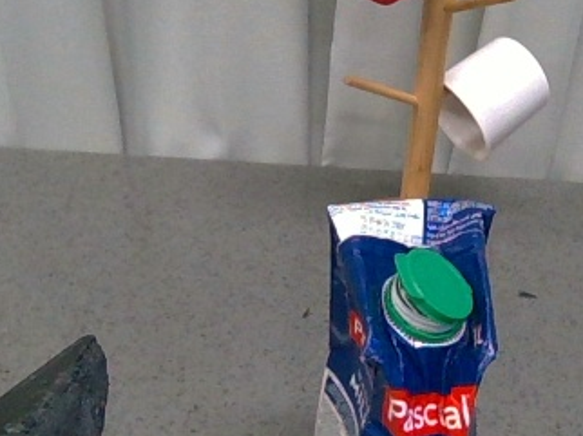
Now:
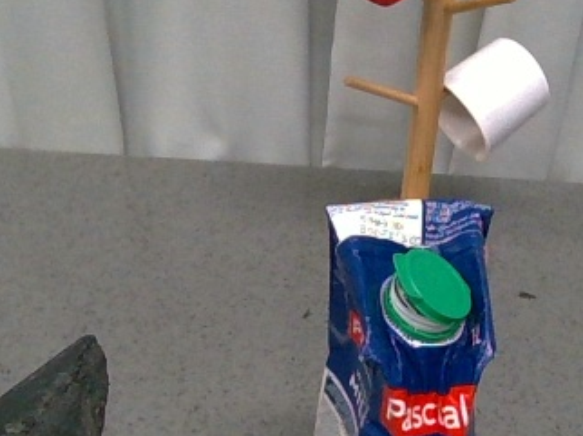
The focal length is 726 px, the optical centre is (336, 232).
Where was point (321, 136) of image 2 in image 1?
[320, 135]
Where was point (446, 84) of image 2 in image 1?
[446, 83]
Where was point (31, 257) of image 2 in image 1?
[30, 257]
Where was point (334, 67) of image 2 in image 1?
[333, 66]
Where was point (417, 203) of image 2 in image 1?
[418, 202]
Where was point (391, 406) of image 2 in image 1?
[393, 406]
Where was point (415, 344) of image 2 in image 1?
[416, 344]
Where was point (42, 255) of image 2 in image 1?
[41, 255]
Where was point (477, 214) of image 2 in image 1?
[478, 213]
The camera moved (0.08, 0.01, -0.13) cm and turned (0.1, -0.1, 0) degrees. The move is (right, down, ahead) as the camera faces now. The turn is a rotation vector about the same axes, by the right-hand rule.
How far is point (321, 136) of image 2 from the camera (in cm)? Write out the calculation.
In image 1: (320, 135)
Lens distortion: small
Corrected for the turn = (320, 135) rotated by (-0.1, 0.1, 0) degrees = (321, 136)
Parallax in x = 321 - 321 = 0 px, too small to triangulate
Estimated depth ~ 70.5 cm
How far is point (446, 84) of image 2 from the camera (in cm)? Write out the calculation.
In image 1: (446, 83)
Lens distortion: small
Corrected for the turn = (446, 83) rotated by (-0.1, 0.1, 0) degrees = (447, 84)
Parallax in x = 447 - 446 = 1 px, too small to triangulate
Estimated depth ~ 52.0 cm
